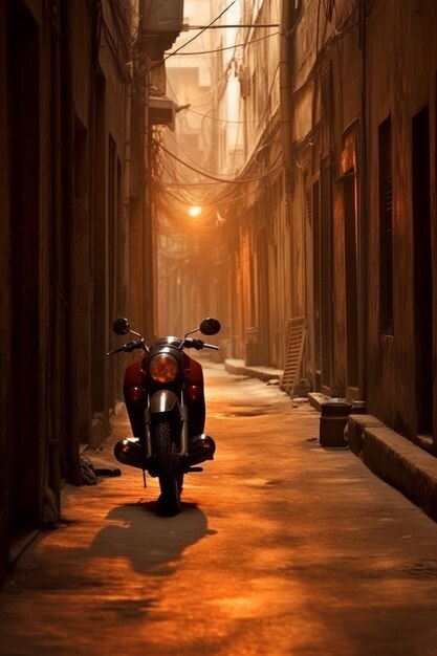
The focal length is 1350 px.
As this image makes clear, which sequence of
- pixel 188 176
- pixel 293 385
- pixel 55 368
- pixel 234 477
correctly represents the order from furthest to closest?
pixel 188 176 → pixel 293 385 → pixel 234 477 → pixel 55 368

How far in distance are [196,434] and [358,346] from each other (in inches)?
203

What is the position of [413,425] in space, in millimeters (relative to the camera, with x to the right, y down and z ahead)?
(1493, 750, 10359)

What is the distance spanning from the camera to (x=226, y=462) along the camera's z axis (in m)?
11.6

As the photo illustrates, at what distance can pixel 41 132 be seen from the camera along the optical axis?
7410 mm

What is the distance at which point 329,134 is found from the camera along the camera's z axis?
16969mm

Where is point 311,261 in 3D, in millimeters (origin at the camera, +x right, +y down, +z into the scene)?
(1404, -1002, 20359)

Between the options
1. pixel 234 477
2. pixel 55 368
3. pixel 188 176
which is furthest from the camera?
pixel 188 176

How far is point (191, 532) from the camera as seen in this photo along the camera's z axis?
7465mm

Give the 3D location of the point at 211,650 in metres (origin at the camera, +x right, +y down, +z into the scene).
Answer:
(-0.03, 1.12, 4.70)

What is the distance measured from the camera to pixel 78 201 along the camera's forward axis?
11438 mm

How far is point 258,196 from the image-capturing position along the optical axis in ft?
98.5

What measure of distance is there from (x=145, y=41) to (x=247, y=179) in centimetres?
642

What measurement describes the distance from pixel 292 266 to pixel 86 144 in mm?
11943

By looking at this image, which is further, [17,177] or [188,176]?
[188,176]

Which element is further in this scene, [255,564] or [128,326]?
[128,326]

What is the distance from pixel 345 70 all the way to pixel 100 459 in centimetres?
645

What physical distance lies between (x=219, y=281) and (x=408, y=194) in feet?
119

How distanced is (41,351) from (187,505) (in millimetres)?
1863

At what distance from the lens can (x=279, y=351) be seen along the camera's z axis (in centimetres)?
2673

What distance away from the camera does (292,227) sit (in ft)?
75.4

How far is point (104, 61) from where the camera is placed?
13383mm
